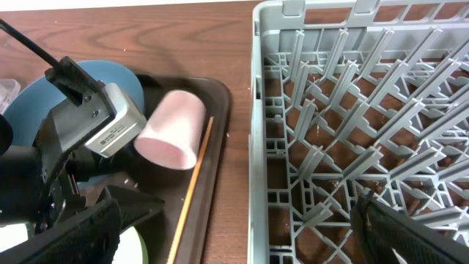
Q1. Should the jaws be shifted right to match up with the chopstick at [183, 218]?
A1. No

Q2. Should the jaws be shifted right to match up with the black tray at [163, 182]?
A2. No

Q3. wrist cam: the chopstick at [183, 218] above or below the jaws' center line, how far
Give it in inches.
A3. Down 5.5 in

Q4. What distance along the pointing axis separates the jaws from the chopstick at [183, 218]? Give it in inches.
A4. 5.5 in

Q5. How far off is the black tray from whoever took this picture? Give it in inches.
A5. 12.1 in

